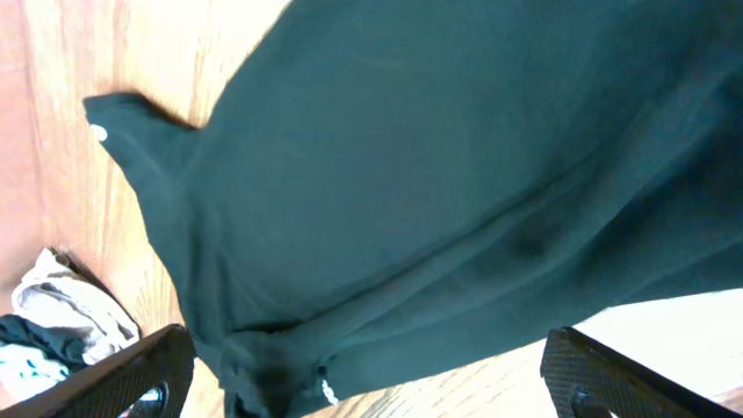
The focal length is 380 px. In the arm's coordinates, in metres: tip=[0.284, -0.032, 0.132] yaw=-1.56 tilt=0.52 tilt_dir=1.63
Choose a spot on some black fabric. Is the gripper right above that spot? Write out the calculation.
Black fabric: pixel (455, 179)
Going straight down, the gripper lands at: (498, 172)
Offset right in the picture: about -0.023 m
Offset up in the picture: about -0.010 m
Picture right, in the arm's axes = (cos(yaw), sin(yaw)) = (cos(-1.56), sin(-1.56)) = (0.011, -1.000)
Picture up, in the arm's axes = (-sin(yaw), cos(yaw)) = (1.000, 0.011)
Move = offset right * picture right + offset up * picture up = -0.023 * (0.011, -1.000) + (-0.010) * (1.000, 0.011) = (-0.010, 0.023) m
Target = tip + move = (0.284, -0.032) + (-0.010, 0.023) = (0.274, -0.009) m
Length of the move = sqrt((-0.010)^2 + 0.023^2) = 0.025 m
Lined up (within 0.02 m)? 0.025 >= 0.02, so no
